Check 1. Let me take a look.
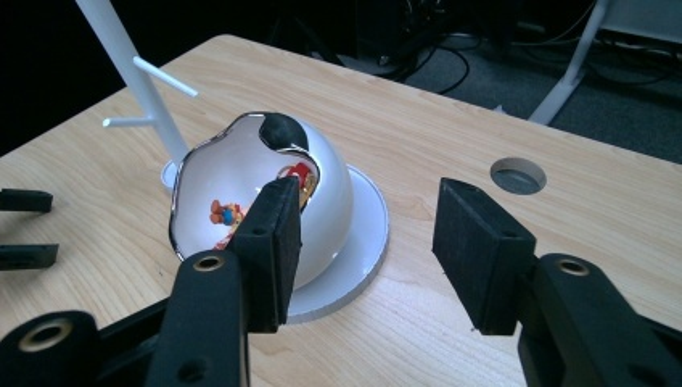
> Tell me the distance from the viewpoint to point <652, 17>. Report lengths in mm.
1135 millimetres
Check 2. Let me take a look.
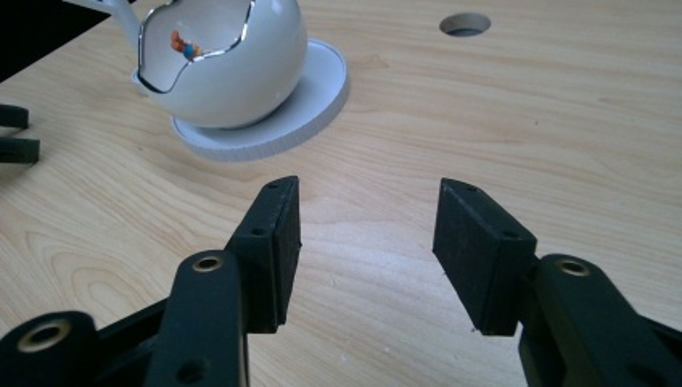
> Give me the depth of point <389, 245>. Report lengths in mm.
212 millimetres
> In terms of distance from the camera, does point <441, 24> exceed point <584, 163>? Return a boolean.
true
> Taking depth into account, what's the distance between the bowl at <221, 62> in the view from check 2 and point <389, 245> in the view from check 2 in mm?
154 millimetres
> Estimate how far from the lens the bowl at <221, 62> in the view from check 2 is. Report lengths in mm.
218 millimetres
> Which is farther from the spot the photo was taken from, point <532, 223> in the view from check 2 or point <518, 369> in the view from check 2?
point <532, 223> in the view from check 2
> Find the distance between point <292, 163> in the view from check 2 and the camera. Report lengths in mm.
273 millimetres
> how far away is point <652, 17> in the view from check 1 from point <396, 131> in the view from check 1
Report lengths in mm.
1308 millimetres
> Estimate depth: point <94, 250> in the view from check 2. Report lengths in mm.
254 millimetres
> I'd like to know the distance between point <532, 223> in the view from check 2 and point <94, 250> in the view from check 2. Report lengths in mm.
298 millimetres
